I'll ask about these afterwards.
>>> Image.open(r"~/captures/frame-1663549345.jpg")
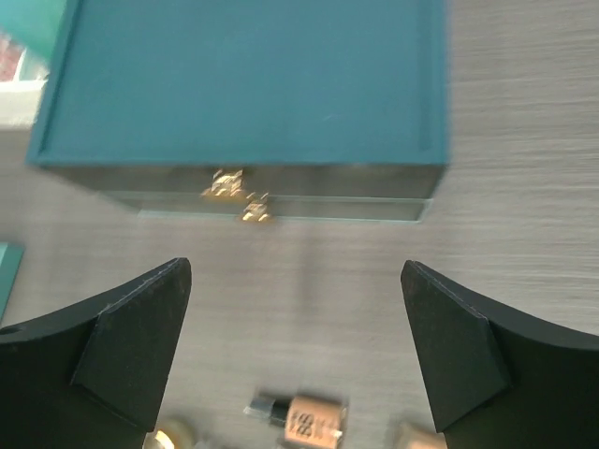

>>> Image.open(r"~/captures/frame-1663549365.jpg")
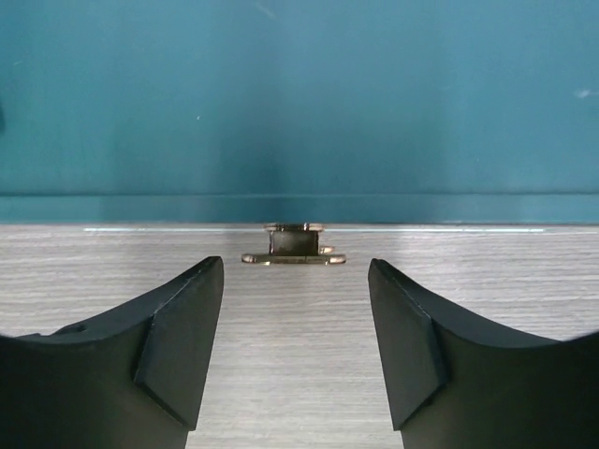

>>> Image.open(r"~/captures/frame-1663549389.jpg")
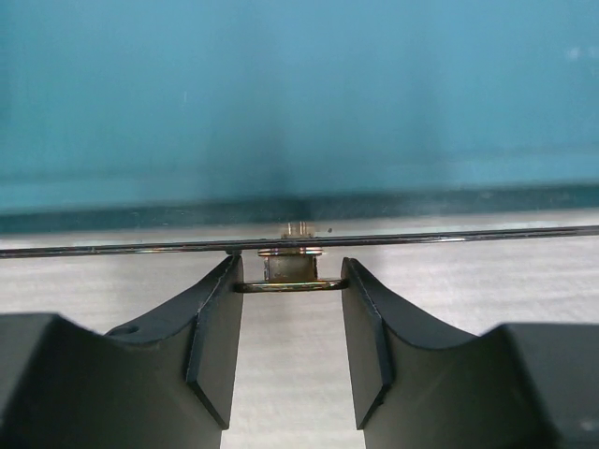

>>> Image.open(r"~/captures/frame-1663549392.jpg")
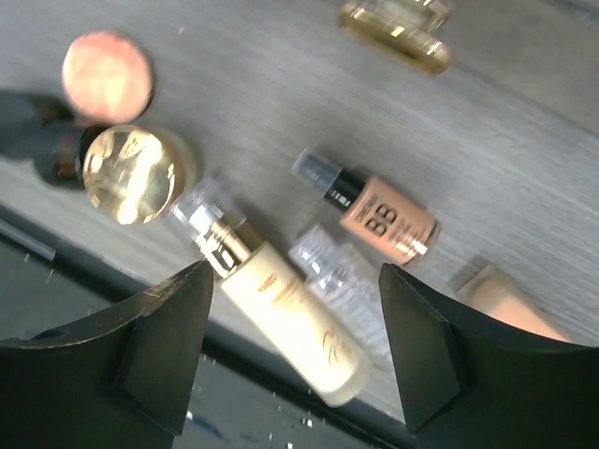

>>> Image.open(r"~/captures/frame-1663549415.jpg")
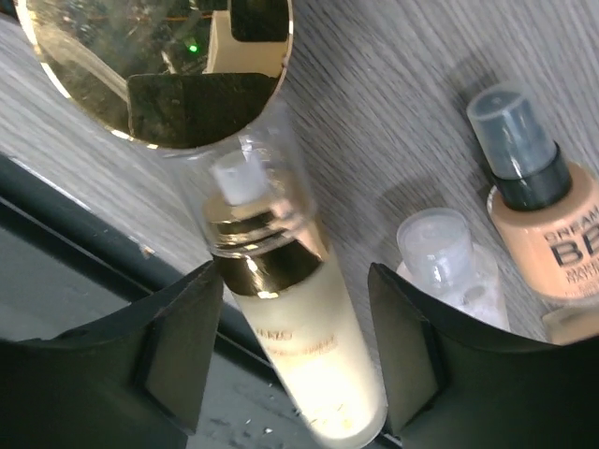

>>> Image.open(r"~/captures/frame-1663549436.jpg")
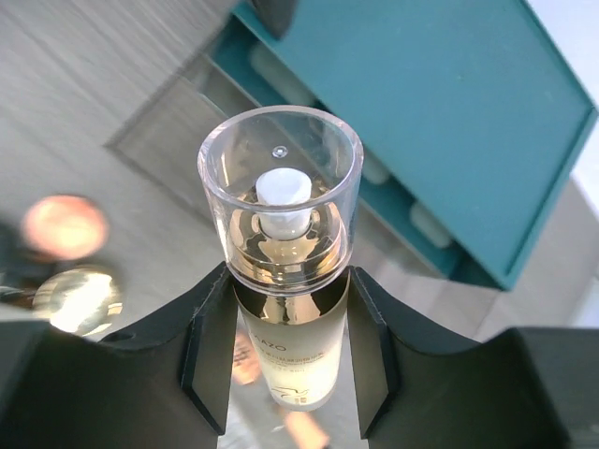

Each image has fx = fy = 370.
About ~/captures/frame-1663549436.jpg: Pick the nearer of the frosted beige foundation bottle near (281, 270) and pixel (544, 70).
the frosted beige foundation bottle near (281, 270)
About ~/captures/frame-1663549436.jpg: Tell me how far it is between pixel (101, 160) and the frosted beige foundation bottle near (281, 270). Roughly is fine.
31 cm
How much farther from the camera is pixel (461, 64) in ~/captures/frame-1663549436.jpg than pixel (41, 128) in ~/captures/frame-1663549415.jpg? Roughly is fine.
18 cm
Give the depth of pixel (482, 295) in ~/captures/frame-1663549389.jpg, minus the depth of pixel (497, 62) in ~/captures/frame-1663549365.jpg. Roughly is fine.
14 cm
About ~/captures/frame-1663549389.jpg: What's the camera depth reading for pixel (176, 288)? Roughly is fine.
26 cm
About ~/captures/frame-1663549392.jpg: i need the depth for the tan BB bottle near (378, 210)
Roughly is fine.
21 cm
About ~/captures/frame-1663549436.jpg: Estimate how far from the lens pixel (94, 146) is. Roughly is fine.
34 cm
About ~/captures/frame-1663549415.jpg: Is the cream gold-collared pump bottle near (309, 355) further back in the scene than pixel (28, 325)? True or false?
false
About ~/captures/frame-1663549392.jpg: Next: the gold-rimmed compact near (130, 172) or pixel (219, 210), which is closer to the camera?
the gold-rimmed compact near (130, 172)
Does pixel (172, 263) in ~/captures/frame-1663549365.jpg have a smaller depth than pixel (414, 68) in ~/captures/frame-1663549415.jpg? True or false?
false
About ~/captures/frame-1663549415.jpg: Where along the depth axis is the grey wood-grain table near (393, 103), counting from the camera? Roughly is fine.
13 cm
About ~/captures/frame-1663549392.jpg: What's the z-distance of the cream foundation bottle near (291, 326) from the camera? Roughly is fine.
23 cm
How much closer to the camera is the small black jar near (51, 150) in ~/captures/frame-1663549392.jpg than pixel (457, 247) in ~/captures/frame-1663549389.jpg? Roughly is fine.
3 cm
